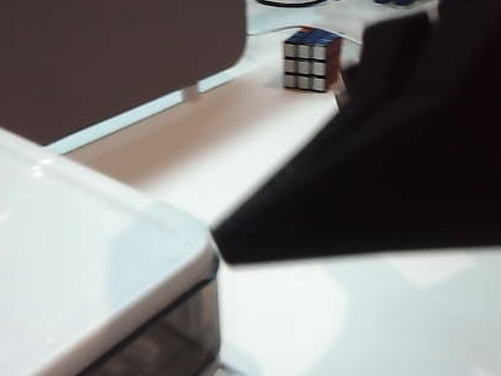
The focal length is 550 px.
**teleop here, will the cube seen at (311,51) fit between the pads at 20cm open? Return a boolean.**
True

